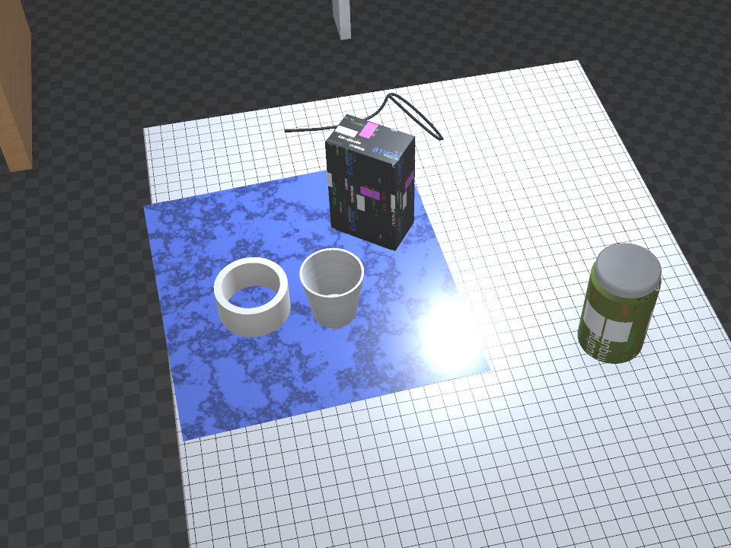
Guess how far the box at (371, 181) is from the lens. Report lengths in centimeters. Format: JSON Answer: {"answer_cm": 137}
Does point (67, 2) fall at a range of less than 800 centimeters from the camera? Format: JSON Answer: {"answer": true}
Determine the distance from point (67, 2) to the jar at (619, 303). Report lengths in centimeters. Format: JSON Answer: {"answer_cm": 268}
Along the viewing direction, how far away is the jar at (619, 303), in centimeters? Format: JSON Answer: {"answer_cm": 122}
